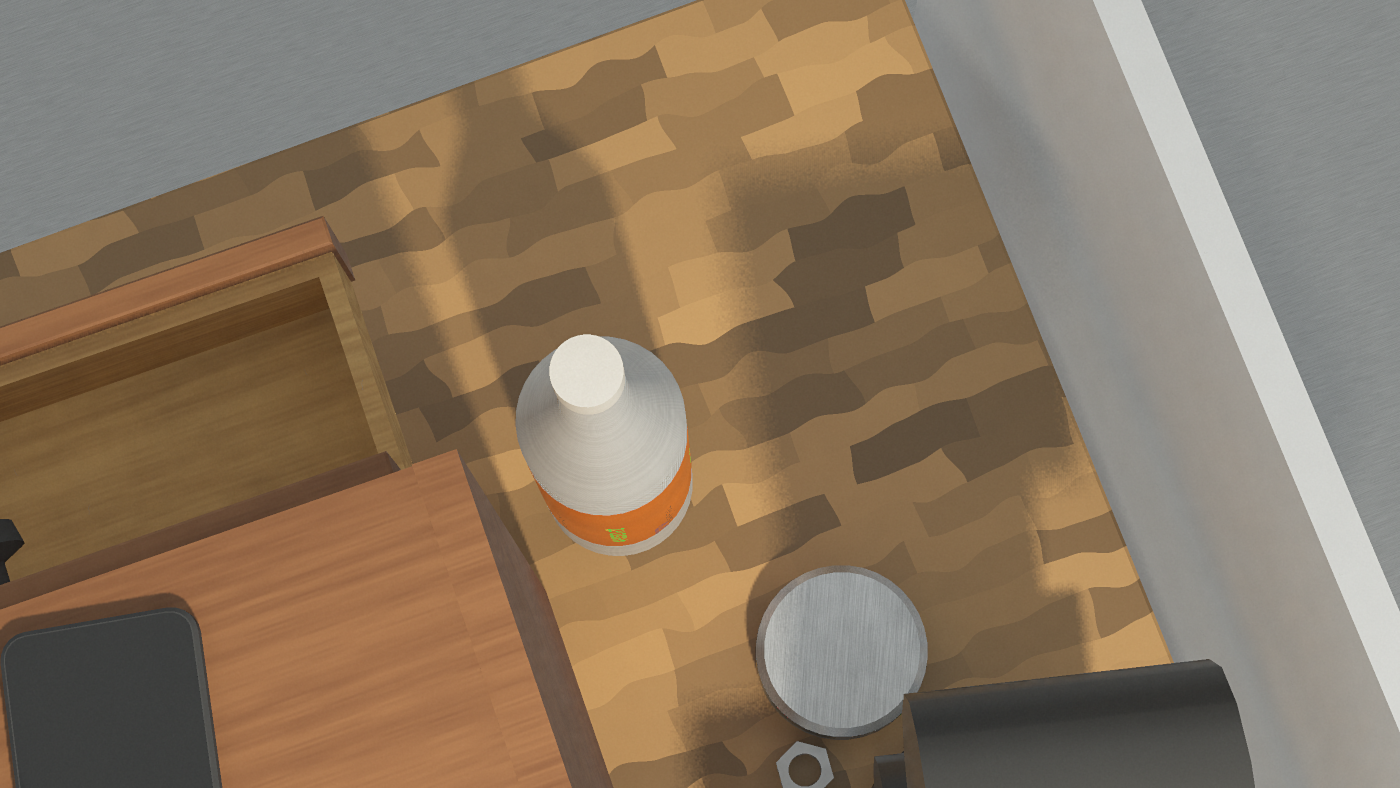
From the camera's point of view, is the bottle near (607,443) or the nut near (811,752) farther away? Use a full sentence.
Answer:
From the camera's viewpoint, the farther of the nut near (811,752) and the bottle near (607,443) is the nut.
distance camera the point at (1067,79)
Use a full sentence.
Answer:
The estimated depth of the point at (1067,79) from the camera is 4.3 feet.
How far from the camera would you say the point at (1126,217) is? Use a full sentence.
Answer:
From the viewpoint of this photo, the point at (1126,217) is 4.3 feet away.
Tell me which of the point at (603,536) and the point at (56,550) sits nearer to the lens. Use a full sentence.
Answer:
From the camera's viewpoint, the closer of the point at (603,536) and the point at (56,550) is the point at (56,550).
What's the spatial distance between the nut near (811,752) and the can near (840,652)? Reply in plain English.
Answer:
Straight-line distance, the nut near (811,752) to the can near (840,652): 0.2 feet.
